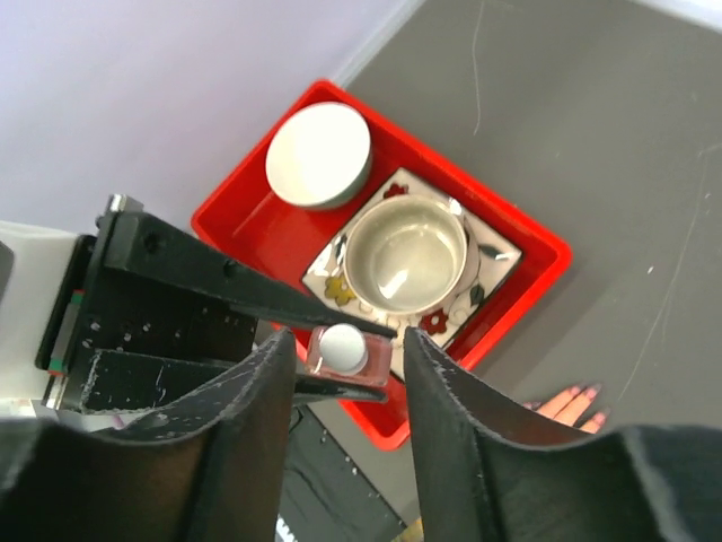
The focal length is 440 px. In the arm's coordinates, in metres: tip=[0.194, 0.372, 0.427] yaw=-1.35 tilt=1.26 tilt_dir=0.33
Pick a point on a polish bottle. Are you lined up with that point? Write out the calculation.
Polish bottle: at (346, 355)
Going straight down, the gripper lands at: (385, 357)
Offset right in the picture ≈ -0.010 m
Offset up in the picture ≈ -0.001 m
Picture right, in the arm's axes = (cos(yaw), sin(yaw)) = (cos(-1.35), sin(-1.35)) = (0.219, -0.976)
Picture up, in the arm's axes = (-sin(yaw), cos(yaw)) = (0.976, 0.219)
Move = offset right × picture right + offset up × picture up = -0.010 × (0.219, -0.976) + (-0.001) × (0.976, 0.219) = (-0.003, 0.010) m
Target = tip + move = (0.194, 0.372) + (-0.003, 0.010) = (0.191, 0.382) m
Distance to move = √((-0.003)² + 0.010²) = 0.010 m
Lined up (within 0.02 m)? 0.010 < 0.02, so yes
